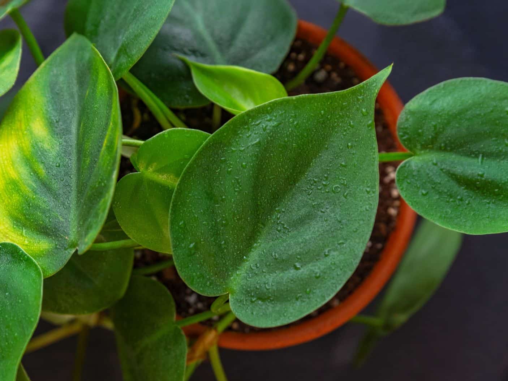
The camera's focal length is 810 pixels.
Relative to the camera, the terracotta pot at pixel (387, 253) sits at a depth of 36.0 cm.
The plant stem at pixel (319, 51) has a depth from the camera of 34.3 cm.
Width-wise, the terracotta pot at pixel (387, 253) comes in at 12.3 cm.
